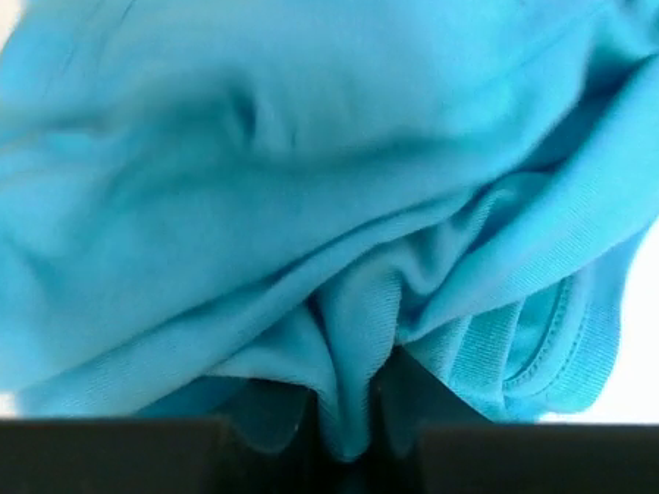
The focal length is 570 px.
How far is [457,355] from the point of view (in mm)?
127

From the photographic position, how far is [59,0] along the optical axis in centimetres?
14.6

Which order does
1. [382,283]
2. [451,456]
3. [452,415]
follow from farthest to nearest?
[382,283] > [452,415] > [451,456]

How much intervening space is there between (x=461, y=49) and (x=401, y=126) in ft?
0.076

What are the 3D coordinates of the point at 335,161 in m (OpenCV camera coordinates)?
(0.001, -0.020, 0.133)

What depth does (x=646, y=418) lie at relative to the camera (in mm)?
202

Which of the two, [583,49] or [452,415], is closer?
[452,415]

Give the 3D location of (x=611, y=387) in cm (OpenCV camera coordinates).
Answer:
(10.1, 5.0, 19.8)

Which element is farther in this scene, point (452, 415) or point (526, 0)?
point (526, 0)

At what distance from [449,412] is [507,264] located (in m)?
0.047

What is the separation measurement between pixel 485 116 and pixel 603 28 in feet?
0.117

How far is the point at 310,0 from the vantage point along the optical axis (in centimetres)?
13.1

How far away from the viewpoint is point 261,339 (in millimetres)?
115

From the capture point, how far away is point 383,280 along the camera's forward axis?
4.59 inches

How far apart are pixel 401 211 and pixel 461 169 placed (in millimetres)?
16

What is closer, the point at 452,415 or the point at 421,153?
the point at 452,415

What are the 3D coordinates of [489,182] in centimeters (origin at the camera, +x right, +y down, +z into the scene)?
(3.6, -1.4, 12.6)

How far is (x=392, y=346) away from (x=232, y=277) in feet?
0.125

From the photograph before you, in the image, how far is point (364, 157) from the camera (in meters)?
0.131

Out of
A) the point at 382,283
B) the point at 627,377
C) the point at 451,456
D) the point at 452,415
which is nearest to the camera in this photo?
the point at 451,456

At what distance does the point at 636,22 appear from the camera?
12.9cm

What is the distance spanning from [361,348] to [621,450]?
0.082 meters

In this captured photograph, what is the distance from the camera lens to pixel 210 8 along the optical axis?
0.137 meters
